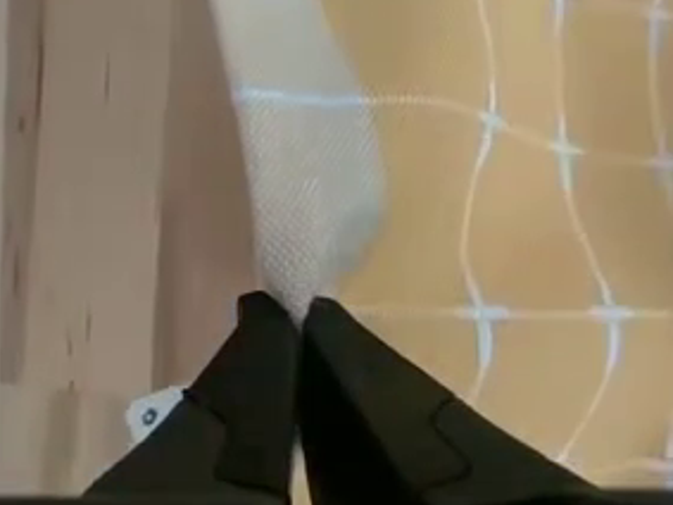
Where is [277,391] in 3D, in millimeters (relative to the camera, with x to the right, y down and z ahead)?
(-6, 14, 77)

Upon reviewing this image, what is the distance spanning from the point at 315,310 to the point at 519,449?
0.125 ft

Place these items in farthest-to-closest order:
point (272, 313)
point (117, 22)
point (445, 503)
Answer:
point (117, 22), point (272, 313), point (445, 503)

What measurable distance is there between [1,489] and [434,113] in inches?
6.47

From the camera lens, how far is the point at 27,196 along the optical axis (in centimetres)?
20.7

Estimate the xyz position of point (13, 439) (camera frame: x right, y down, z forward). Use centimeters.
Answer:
(-9.5, 5.5, 22.0)

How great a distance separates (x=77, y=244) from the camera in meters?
0.209

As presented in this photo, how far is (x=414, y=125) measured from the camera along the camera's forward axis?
197 mm

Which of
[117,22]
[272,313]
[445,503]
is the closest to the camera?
[445,503]

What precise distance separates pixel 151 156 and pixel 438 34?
81 mm

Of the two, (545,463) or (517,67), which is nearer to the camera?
(545,463)

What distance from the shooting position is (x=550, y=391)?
209mm

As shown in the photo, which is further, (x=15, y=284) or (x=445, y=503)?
(x=15, y=284)

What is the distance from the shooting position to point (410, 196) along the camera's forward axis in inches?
7.83

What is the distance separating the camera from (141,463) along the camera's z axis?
0.062 meters

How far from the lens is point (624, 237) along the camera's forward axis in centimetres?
20.9

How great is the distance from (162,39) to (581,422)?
0.147 metres

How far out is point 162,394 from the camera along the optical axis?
0.702ft

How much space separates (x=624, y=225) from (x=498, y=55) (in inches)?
2.13

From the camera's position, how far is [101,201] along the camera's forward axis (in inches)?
8.13

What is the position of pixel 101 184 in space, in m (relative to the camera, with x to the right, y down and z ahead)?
(-0.065, -0.019, 0.206)
